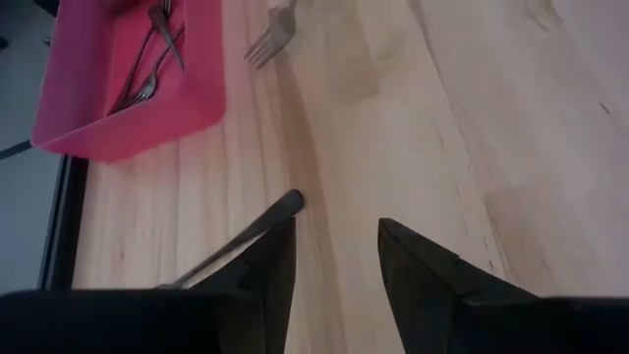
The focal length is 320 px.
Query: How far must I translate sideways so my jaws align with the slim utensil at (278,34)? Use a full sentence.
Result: Centering the tool tip on the slim utensil at (278,34) calls for a sideways translation of 5.0 centimeters to the left.
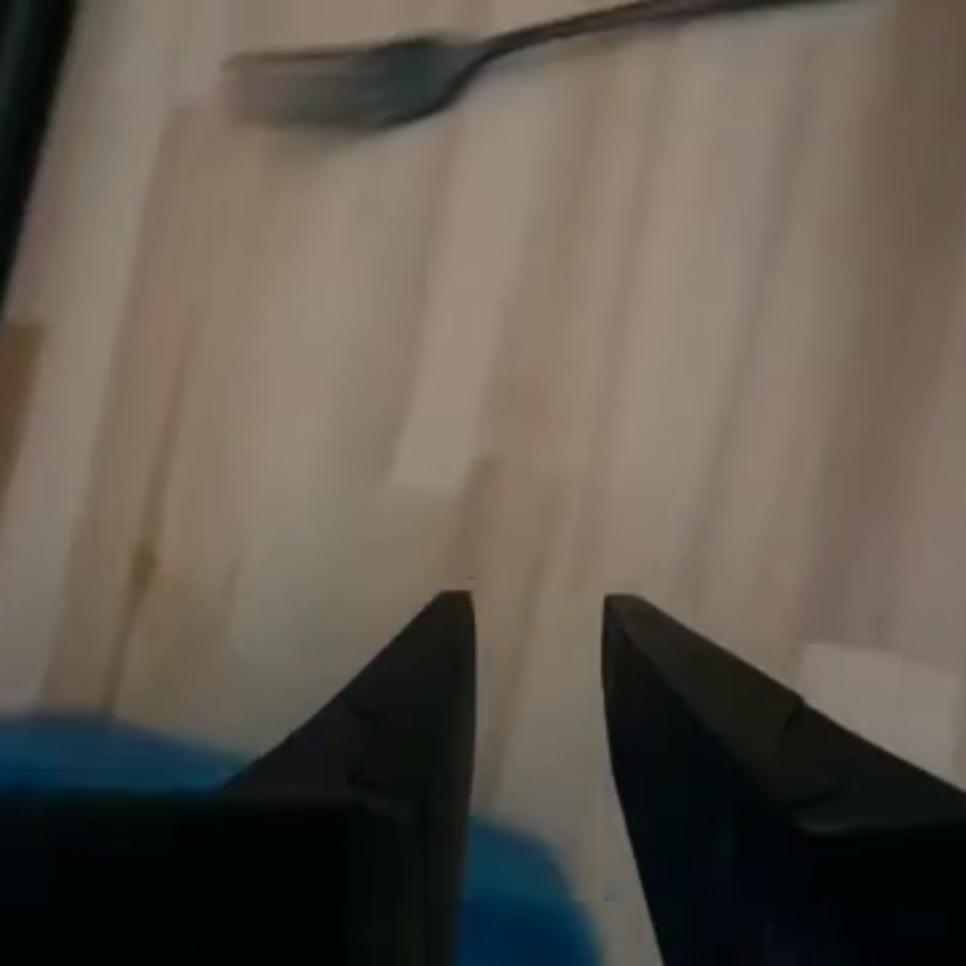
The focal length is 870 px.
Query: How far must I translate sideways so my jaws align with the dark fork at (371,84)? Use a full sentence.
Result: Centering the tool tip on the dark fork at (371,84) calls for a sideways translation of 4.3 centimeters to the left.
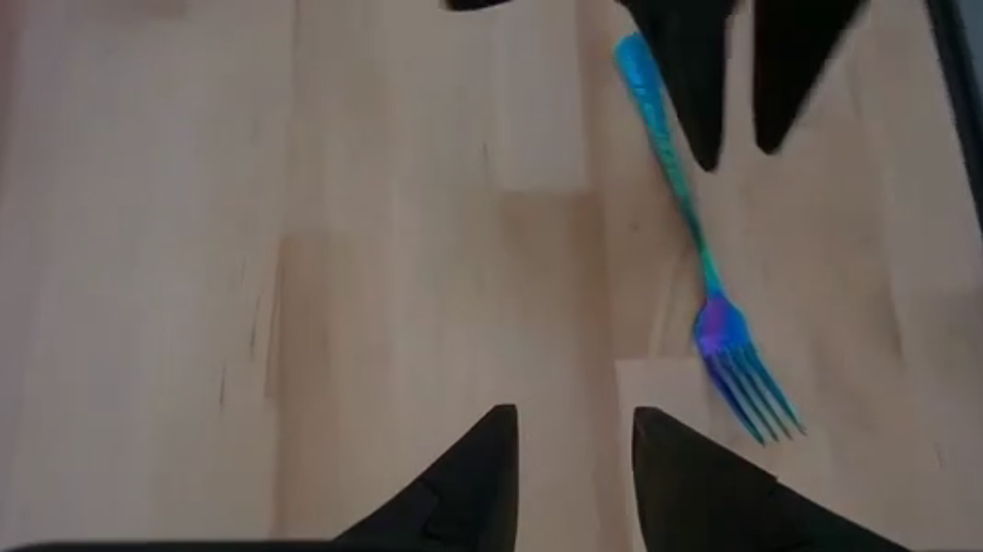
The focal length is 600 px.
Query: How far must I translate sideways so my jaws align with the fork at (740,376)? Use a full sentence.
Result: Centering the tool tip on the fork at (740,376) calls for a sideways translation of 8.0 centimeters to the right.
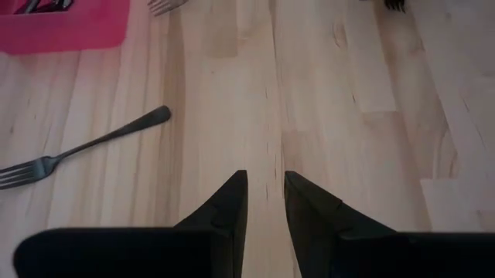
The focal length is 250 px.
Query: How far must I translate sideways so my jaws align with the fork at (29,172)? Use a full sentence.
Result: Centering the tool tip on the fork at (29,172) calls for a sideways translation of 25.7 centimeters to the left.
